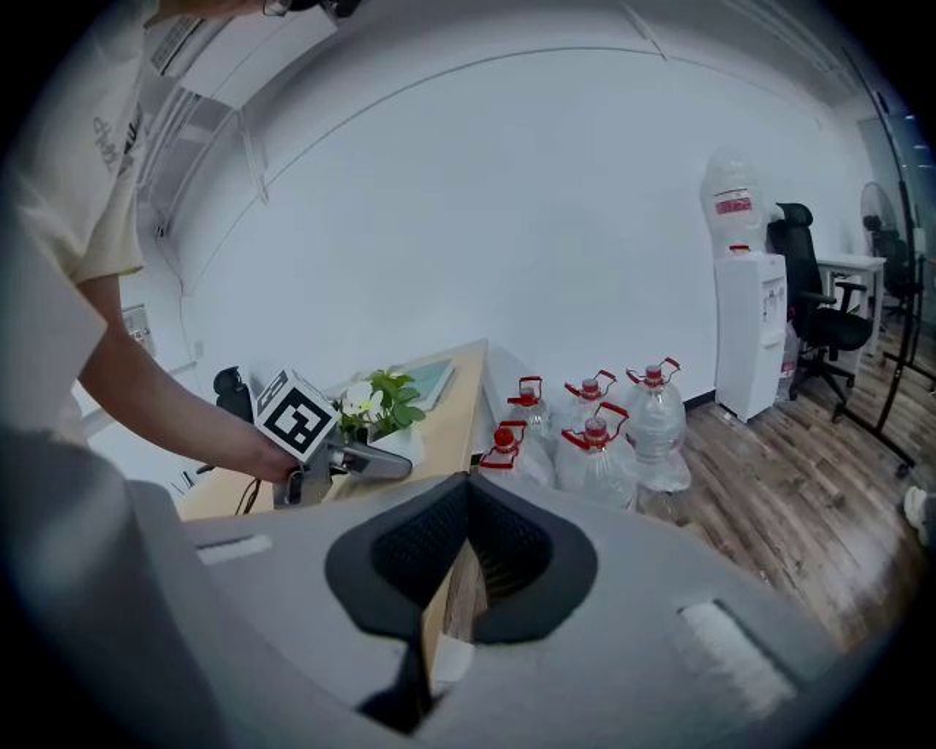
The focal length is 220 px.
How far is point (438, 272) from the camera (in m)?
0.918
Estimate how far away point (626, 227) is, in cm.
73.6
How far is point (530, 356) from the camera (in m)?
0.979
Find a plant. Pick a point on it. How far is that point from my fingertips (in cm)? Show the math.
Where the fingertips would meet: pixel (455, 472), depth ≈ 10.7 cm
Plant: pixel (378, 401), depth ≈ 27.4 cm
Forward = object depth - fingertip depth = 27.4 - 10.7 = 16.7 cm
Right of the fingertips ≈ -11.2 cm
Down from the fingertips ≈ -0.9 cm
Distance = sqrt(forward^2 + right^2 + down^2) = sqrt(16.7^2 + (-11.2)^2 + (-0.9)^2) = 20.1 cm
